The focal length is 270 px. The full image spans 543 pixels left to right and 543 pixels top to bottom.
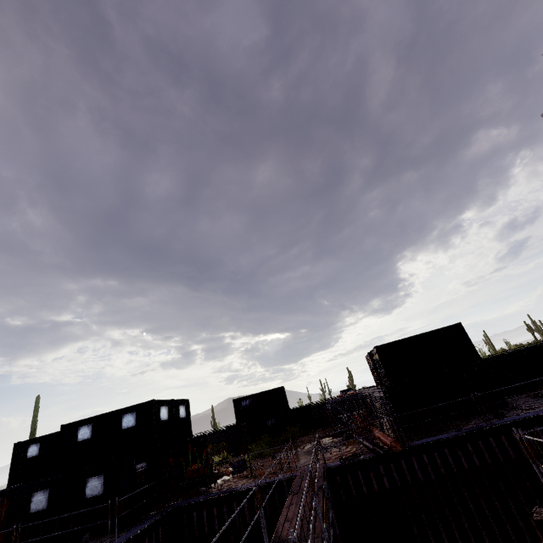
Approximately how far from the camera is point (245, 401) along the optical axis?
103 feet

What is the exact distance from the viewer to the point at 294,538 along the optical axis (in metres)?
3.77

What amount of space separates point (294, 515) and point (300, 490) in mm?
2371

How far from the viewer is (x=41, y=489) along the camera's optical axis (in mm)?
13109

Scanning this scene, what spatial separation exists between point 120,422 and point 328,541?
14.3 meters

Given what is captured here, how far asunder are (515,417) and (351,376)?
70938mm

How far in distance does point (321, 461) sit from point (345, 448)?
2171 mm

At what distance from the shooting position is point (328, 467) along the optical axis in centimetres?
1298

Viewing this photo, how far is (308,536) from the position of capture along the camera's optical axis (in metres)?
6.75

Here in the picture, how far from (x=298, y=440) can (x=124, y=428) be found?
16028 millimetres

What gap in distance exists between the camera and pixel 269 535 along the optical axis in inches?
478

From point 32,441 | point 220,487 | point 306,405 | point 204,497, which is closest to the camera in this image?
point 204,497

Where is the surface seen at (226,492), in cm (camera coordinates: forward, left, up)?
(1330, 222, -1083)

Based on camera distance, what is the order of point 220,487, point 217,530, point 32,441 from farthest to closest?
point 32,441, point 220,487, point 217,530

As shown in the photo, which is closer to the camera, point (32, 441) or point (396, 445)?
point (396, 445)

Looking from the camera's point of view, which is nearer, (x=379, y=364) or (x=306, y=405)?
(x=379, y=364)

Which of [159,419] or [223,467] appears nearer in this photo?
[159,419]

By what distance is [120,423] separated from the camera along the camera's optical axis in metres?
16.1

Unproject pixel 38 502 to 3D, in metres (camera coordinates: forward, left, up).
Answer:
(12.90, 11.06, -10.98)

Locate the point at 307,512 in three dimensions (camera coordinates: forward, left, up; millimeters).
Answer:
(8172, -1085, -7265)

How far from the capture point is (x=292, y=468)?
14.6 m

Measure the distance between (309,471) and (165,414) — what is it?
13.4m

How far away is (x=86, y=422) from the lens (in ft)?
54.2
